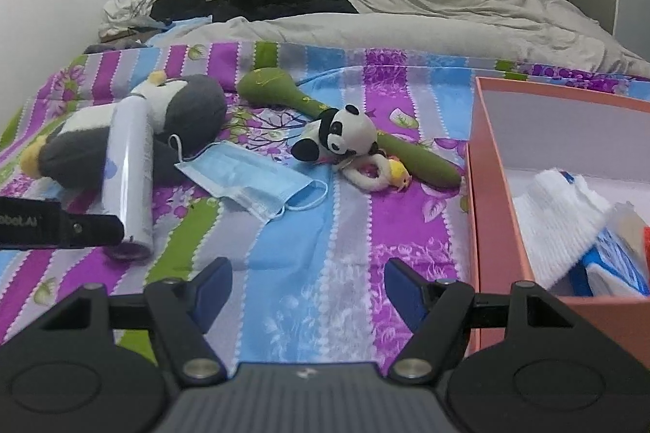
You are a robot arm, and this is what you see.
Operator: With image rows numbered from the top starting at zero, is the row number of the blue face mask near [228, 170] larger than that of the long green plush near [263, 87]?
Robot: yes
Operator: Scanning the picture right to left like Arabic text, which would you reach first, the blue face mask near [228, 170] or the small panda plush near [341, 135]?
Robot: the small panda plush
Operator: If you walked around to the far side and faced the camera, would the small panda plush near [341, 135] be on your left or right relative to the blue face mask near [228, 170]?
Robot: left
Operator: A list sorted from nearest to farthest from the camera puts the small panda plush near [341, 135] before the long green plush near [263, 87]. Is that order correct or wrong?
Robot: correct
